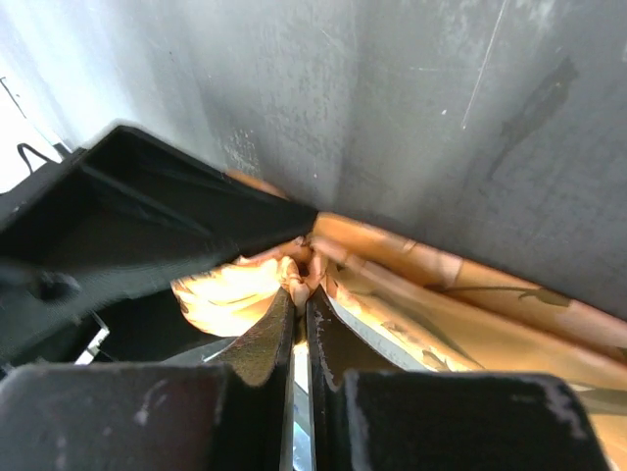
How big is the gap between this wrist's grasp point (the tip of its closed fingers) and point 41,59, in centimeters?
33.7

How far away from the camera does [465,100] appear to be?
73mm

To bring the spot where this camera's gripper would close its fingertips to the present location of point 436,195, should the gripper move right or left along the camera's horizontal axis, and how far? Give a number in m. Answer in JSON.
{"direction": "right", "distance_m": 0.033}

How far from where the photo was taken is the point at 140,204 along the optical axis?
0.427 ft

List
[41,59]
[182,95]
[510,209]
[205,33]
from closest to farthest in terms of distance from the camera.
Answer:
[510,209] → [205,33] → [182,95] → [41,59]

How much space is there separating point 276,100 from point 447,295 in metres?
0.076

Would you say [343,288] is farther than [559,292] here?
Yes

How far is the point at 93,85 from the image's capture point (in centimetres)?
25.6

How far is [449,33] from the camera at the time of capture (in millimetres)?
68

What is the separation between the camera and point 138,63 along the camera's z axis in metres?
0.177

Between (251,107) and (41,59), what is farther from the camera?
(41,59)

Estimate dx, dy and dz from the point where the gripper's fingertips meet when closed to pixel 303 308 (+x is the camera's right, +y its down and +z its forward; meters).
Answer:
(0.001, 0.002, -0.029)

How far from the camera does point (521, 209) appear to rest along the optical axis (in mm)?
77

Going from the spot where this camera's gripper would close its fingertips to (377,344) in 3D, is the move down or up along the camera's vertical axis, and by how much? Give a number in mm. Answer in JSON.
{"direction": "down", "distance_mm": 25}

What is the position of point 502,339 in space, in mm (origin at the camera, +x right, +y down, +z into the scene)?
(47, 25, 95)

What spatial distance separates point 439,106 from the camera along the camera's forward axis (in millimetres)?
77

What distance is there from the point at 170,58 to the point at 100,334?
120 millimetres

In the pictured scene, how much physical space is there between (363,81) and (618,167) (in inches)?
2.06

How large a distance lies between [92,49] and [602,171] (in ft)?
0.820

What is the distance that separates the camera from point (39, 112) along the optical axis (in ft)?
1.756

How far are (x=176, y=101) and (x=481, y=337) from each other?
15.4 cm

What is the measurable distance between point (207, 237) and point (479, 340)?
0.285 ft

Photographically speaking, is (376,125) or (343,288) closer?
(376,125)

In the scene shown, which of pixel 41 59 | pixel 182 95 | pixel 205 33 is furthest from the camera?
pixel 41 59

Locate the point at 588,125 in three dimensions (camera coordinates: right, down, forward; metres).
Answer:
(0.044, -0.018, 0.060)

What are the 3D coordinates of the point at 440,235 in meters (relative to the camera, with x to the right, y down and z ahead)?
(0.033, -0.001, 0.099)

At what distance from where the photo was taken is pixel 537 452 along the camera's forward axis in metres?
0.030
